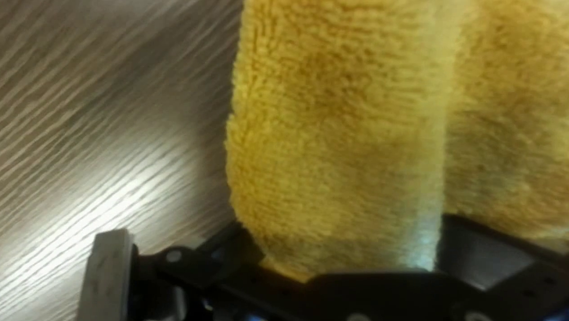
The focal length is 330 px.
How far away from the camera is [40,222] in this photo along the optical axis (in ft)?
0.521

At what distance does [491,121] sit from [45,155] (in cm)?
17.3

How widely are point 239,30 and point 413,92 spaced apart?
0.193ft

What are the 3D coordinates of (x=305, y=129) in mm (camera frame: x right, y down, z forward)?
(7, -11, 114)

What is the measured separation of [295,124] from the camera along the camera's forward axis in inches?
4.47

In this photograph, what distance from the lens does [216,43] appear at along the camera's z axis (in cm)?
10.8

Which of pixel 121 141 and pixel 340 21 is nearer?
pixel 340 21

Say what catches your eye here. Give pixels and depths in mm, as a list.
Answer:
- yellow towel [338,133]: 113 mm

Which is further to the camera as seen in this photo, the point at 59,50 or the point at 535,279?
the point at 59,50

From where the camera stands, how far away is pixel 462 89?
0.110 metres

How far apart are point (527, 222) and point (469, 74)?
2.30 inches

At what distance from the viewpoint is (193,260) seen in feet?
0.320

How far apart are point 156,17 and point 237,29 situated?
0.026 m

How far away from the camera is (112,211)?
0.150 meters

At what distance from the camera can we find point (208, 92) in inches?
4.61

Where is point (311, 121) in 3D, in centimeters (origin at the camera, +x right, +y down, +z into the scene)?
(0.9, -1.3, 11.3)

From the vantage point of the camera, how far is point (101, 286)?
0.281ft

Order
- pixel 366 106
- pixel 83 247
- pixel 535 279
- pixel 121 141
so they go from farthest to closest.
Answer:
1. pixel 83 247
2. pixel 121 141
3. pixel 366 106
4. pixel 535 279
